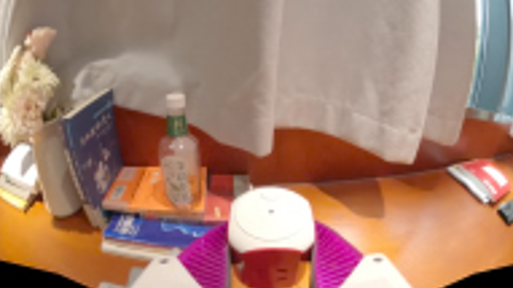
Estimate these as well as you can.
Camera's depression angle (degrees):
27°
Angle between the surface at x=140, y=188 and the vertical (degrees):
89°
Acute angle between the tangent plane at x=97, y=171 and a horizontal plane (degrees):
89°
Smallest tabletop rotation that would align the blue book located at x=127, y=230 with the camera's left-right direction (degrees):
7°
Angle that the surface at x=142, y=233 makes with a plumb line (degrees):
88°
